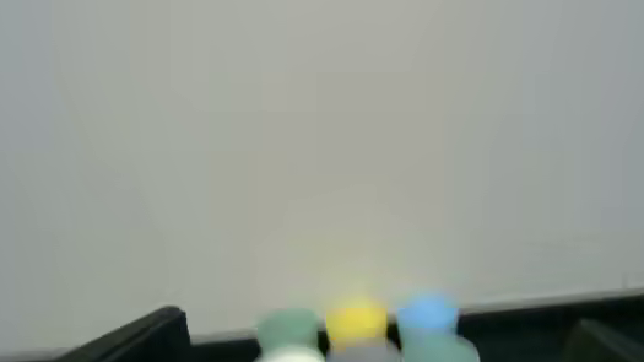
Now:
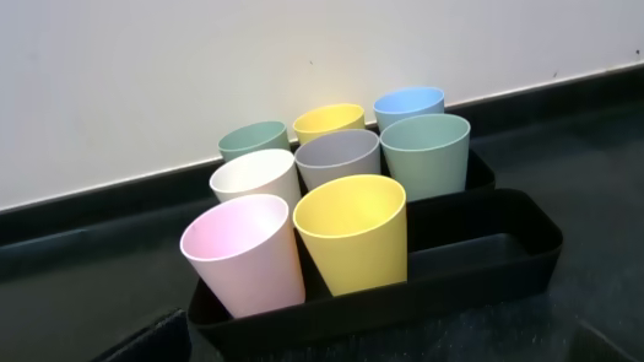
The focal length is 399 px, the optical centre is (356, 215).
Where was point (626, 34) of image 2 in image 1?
[615, 268]
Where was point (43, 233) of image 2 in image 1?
out of view
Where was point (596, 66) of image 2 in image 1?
[591, 291]
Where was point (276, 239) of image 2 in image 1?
out of view
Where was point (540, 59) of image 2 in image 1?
[542, 281]
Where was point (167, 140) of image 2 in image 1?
[209, 314]
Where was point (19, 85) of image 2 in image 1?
[98, 258]
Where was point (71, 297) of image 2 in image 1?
out of view
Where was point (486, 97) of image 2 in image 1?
[494, 307]
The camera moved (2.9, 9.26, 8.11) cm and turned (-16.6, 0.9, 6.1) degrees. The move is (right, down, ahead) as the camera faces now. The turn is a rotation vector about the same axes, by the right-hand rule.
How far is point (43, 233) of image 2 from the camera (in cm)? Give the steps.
Same point in image 1: out of view, so can't triangulate
Depth ≈ 54.0 cm
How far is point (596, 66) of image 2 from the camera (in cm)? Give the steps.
Same point in image 1: (591, 291)
Lens distortion: small
With the camera's turn undone = (591, 291) rotated by (16.6, -0.9, -6.1) degrees = (582, 150)
Parallax in y = 150 - 66 = 84 px
Pixels from centre = 150 - 215 = -65 px
Depth = (focal length * move down - pixels from centre * move ahead) / parallax = (399 * 9.26 - (-65) * 8.11) / 84 = (3694.74 - (-527.15)) / 84 = 4221.89 / 84 = 50.3 cm
